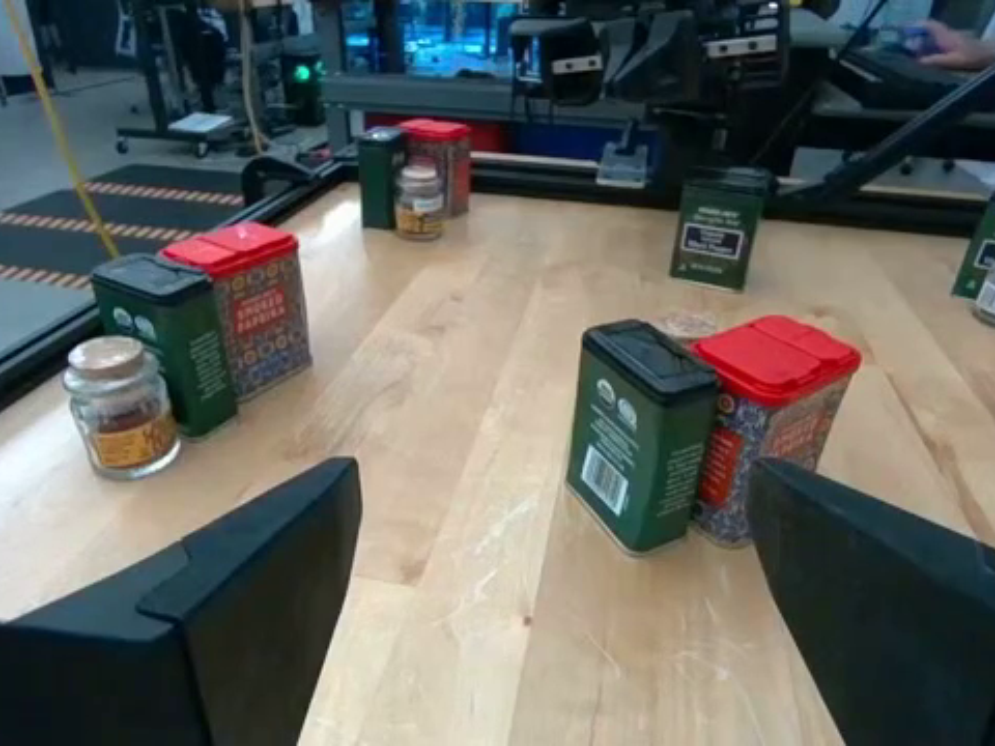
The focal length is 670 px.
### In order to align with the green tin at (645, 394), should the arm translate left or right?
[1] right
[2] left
1

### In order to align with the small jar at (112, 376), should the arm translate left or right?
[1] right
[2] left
2

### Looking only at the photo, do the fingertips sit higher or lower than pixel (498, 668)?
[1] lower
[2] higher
2

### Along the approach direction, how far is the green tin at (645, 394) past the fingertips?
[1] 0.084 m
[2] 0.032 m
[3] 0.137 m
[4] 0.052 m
3

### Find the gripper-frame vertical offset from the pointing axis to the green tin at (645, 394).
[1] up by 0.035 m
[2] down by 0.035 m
2

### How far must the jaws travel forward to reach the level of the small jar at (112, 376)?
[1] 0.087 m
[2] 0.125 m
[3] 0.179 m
3

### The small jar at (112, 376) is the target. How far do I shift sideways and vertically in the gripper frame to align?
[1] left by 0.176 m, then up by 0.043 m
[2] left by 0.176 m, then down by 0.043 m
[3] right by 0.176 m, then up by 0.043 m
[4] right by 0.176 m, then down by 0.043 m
2

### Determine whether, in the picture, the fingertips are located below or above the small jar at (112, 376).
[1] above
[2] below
2

